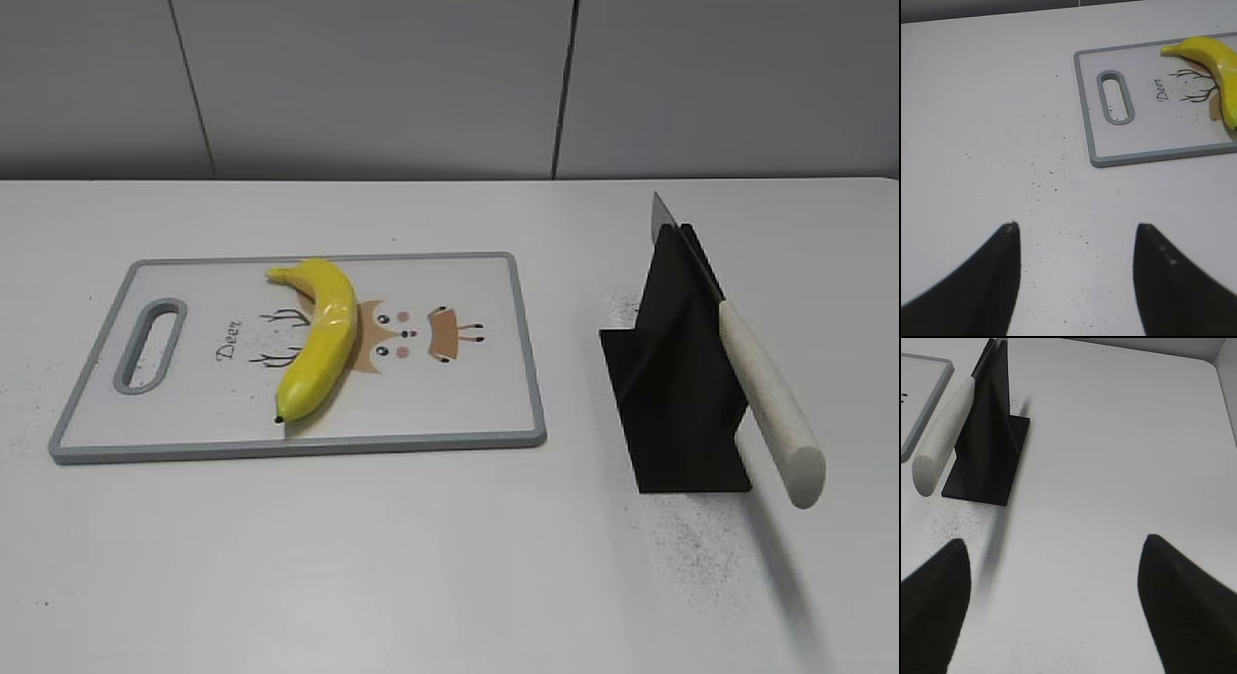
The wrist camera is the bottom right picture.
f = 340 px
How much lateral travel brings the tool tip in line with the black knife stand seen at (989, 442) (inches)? 2.9 inches to the left.
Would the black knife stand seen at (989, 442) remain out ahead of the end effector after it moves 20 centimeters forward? Yep.
